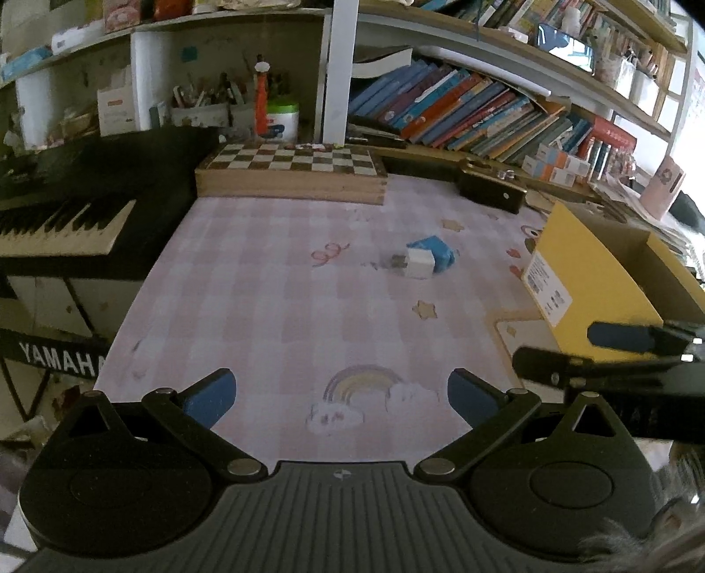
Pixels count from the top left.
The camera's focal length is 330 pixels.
How far away does the white plug at pixel column 419, row 263 sit from the point where this was shot, in centimetres? Digits only. Answer: 34.1
Which one is less deep in the scene, the point at column 114, row 187 or the point at column 442, row 445? Answer: point at column 442, row 445
Distance, the white plug at pixel column 419, row 263 to the point at column 198, row 32, in centimetres? Digits only. Answer: 79.5
Find the distance between the point at column 499, row 349 and the camera. I need it in centimetres. Digits only. Answer: 28.8
Is it the point at column 331, row 188 or the point at column 198, row 32 that's farther from the camera? Answer: point at column 198, row 32
